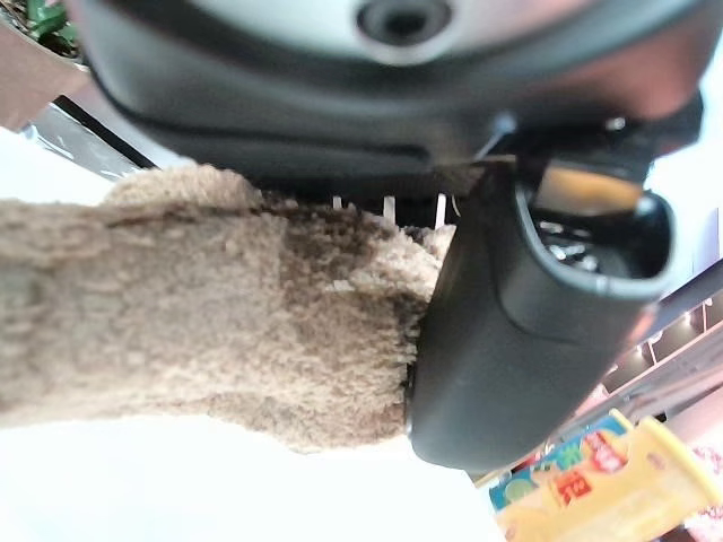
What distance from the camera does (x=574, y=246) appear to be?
0.06 meters

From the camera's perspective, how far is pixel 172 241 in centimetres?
7.4

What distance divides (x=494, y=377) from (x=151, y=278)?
0.07 meters

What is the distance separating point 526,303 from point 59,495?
161 mm

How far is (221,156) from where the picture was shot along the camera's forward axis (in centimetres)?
6.0

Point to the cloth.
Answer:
(225,316)

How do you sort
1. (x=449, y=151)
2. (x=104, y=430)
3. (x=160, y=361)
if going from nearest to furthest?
1. (x=449, y=151)
2. (x=160, y=361)
3. (x=104, y=430)

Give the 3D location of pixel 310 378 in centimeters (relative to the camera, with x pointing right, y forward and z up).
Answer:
(-1.7, 8.3, -2.3)

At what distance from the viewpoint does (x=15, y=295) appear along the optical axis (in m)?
0.06

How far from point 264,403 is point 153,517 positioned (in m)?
0.09

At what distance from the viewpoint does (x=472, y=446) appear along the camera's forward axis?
8.3cm

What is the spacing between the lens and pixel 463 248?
0.219 feet

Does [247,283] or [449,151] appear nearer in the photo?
[449,151]

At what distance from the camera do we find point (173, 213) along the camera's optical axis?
75 millimetres

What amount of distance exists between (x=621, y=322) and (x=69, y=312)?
10.2 centimetres

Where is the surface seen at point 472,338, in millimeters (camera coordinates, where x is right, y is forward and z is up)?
(18, 65, -10)

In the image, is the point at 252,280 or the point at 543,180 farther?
the point at 252,280

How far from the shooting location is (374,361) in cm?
8.3
